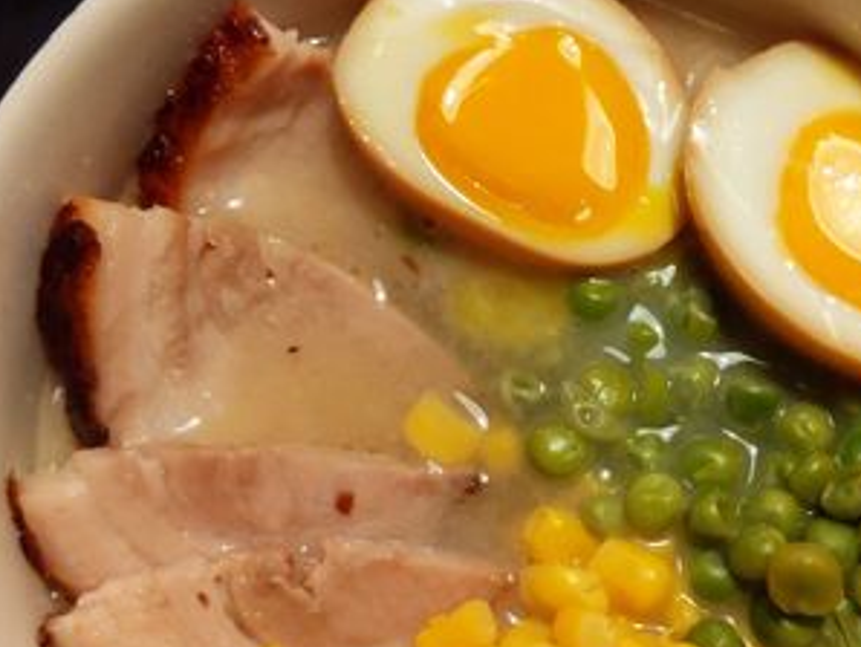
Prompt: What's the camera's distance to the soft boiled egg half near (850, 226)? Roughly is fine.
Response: 39 cm.

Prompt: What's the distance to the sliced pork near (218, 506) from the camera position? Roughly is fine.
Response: 39 cm.

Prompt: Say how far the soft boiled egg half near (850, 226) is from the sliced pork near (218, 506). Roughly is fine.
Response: 10 cm.

